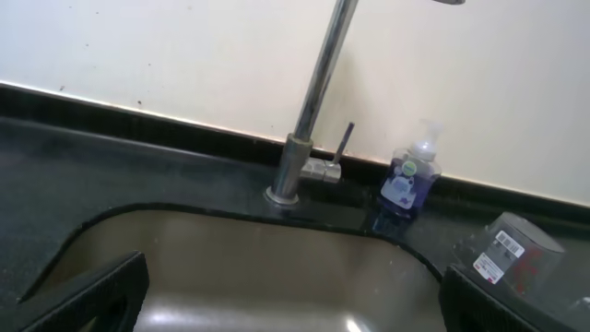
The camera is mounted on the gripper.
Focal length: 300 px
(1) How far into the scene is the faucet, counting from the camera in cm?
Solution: approximately 39.3cm
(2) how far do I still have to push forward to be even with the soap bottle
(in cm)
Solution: approximately 34.9cm
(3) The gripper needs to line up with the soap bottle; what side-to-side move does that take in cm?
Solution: 18.5cm right
